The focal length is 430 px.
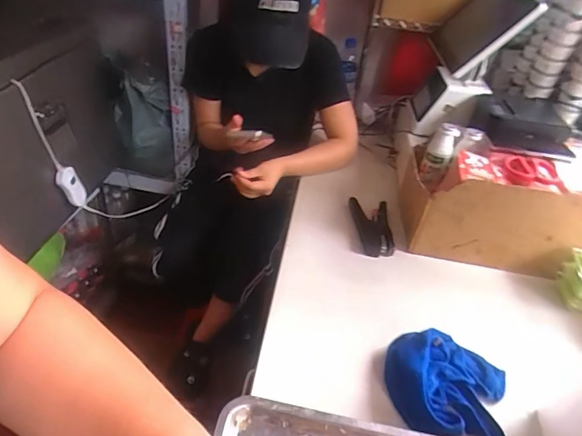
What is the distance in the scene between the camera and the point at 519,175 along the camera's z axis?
0.772 m

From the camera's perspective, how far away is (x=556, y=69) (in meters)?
0.930

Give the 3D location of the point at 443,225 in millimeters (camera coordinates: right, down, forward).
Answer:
(286, 15, 832)

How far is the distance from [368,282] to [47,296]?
0.608m

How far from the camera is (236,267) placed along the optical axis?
1263 millimetres

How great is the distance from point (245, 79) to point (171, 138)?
1.025 feet

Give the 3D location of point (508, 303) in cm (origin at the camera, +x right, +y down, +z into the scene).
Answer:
(39.4, 15.5, 80.2)

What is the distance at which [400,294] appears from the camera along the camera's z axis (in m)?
0.808

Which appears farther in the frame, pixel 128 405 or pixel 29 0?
pixel 29 0

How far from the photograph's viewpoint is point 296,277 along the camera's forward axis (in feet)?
2.730

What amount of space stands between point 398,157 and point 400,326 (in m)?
0.495

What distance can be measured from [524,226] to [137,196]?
1351 millimetres

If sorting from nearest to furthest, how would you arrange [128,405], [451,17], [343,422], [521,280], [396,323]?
[128,405] → [343,422] → [396,323] → [521,280] → [451,17]

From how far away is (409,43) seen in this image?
1192 millimetres

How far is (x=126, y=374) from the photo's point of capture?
286mm

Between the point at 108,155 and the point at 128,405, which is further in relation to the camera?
the point at 108,155

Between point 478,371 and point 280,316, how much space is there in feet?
1.063

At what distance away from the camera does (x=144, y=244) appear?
1526mm

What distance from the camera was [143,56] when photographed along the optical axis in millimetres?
1246

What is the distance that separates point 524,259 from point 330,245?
1.207 feet

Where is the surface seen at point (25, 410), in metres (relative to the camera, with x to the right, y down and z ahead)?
(-0.177, 0.129, 0.277)

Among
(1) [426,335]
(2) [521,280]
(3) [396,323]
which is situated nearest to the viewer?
(1) [426,335]
